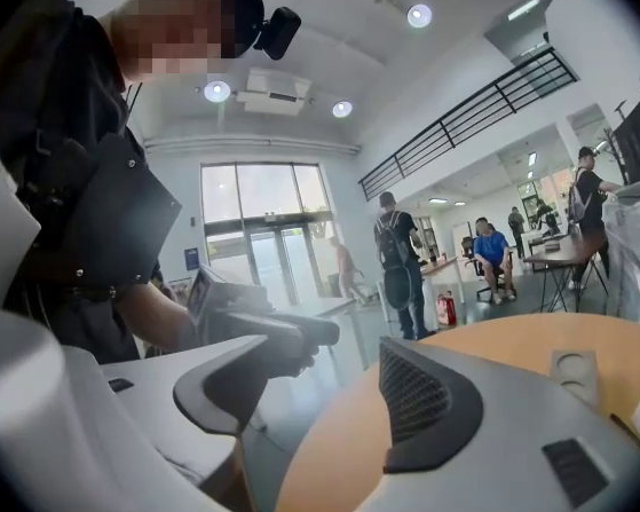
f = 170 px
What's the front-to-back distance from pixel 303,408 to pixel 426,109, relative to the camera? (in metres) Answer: about 2.05 m
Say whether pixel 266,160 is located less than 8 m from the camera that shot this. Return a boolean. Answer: true
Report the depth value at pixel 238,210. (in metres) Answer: about 5.22 m
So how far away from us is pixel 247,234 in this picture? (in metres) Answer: about 5.32 m
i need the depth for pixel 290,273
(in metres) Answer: about 5.82 m
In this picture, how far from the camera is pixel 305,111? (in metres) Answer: about 5.40 m
